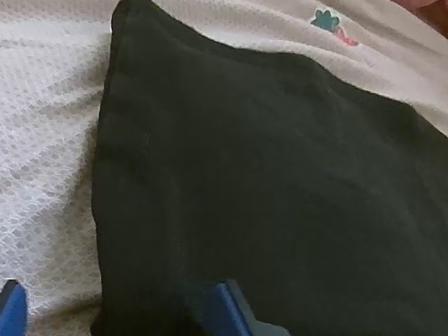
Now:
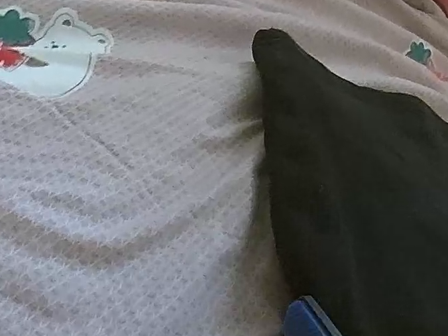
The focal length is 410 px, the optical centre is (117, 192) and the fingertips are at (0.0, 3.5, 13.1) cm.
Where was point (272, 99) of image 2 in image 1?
[116, 61]
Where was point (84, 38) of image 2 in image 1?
out of view
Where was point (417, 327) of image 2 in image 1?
[285, 296]
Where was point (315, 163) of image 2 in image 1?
[144, 115]
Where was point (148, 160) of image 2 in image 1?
out of view
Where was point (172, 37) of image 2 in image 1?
[36, 15]
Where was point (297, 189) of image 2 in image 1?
[119, 141]
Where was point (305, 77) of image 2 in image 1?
[156, 38]
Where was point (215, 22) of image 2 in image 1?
out of view
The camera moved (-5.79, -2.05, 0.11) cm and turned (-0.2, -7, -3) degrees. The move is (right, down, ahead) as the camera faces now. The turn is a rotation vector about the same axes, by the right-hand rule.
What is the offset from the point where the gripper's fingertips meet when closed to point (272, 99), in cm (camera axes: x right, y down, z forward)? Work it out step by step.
In image 1: (116, 61)
Lens distortion: too large to triangulate
Depth ~ 22.1 cm
Right of the camera ~ 9.0 cm
Down from the camera ~ -5.4 cm
From the fingertips = (right, down, depth) - fingertips = (9.0, -5.4, 22.1) - (0.0, 3.5, 13.1) = (9.0, -8.9, 9.0) cm
Between the fingers? no
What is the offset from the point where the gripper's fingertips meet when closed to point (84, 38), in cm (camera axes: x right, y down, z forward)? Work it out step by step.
In image 1: out of view, so can't triangulate
Depth ~ 24.9 cm
Right of the camera ~ -2.1 cm
Down from the camera ~ -9.9 cm
From the fingertips = (right, down, depth) - fingertips = (-2.1, -9.9, 24.9) - (0.0, 3.5, 13.1) = (-2.1, -13.4, 11.8) cm
Between the fingers? no
